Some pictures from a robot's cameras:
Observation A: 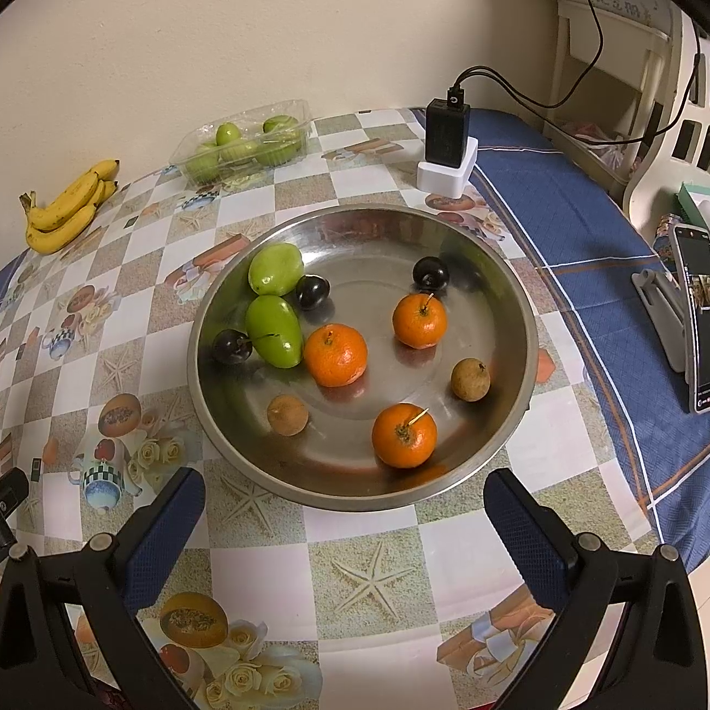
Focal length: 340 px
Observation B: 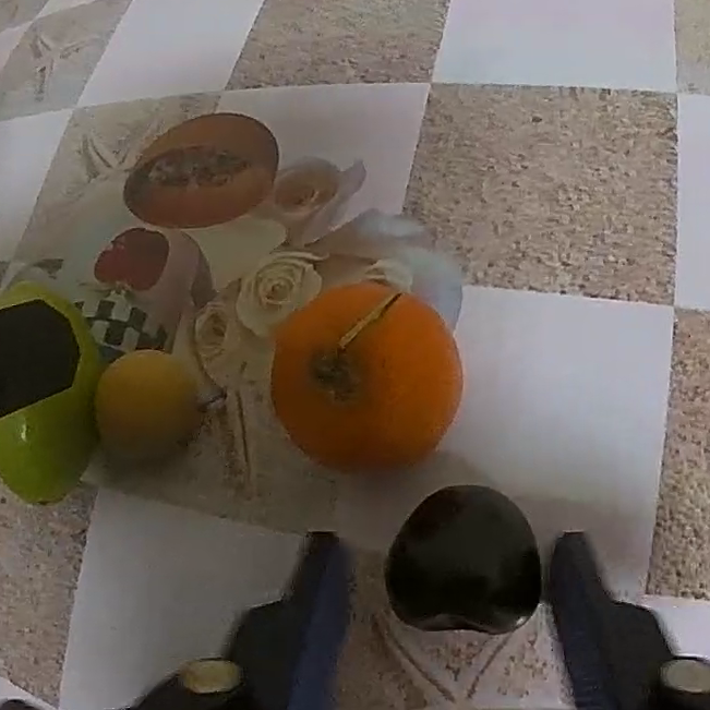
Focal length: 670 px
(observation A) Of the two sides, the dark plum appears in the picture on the left.
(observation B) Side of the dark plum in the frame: right.
